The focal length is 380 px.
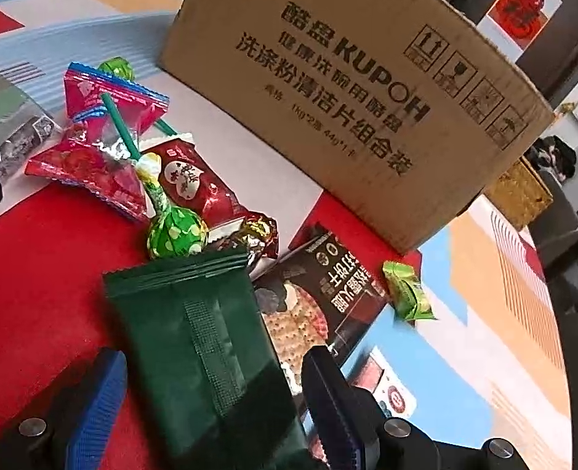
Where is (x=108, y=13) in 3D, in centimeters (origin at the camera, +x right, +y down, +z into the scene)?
(-15.1, -20.4, 27.1)

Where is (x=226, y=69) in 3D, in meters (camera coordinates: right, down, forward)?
(-0.037, -0.109, 0.231)

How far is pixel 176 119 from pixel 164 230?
0.107 metres

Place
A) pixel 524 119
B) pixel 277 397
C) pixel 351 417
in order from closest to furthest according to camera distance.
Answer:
pixel 351 417 → pixel 277 397 → pixel 524 119

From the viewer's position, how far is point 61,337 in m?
0.107

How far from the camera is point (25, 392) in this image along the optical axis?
0.089m

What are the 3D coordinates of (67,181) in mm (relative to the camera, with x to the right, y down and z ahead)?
(-88, -23, 133)

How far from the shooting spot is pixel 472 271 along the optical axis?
336mm

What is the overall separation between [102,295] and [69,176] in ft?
0.167

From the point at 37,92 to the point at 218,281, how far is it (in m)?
0.155

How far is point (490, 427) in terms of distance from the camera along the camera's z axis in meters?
0.215

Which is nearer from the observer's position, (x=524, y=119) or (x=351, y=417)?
(x=351, y=417)

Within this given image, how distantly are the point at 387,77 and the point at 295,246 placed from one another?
0.110 metres

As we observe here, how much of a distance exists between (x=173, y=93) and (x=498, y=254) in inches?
16.00

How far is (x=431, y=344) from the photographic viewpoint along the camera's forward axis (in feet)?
0.739

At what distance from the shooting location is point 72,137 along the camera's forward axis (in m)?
0.135

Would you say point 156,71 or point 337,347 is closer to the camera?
point 337,347

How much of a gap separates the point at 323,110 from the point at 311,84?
0.058 feet

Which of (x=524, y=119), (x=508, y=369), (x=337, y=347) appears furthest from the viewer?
(x=508, y=369)

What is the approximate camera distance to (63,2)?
9.79 inches

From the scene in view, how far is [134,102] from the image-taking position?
0.161 meters

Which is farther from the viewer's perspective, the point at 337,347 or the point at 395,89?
the point at 395,89

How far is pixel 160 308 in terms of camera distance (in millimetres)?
116
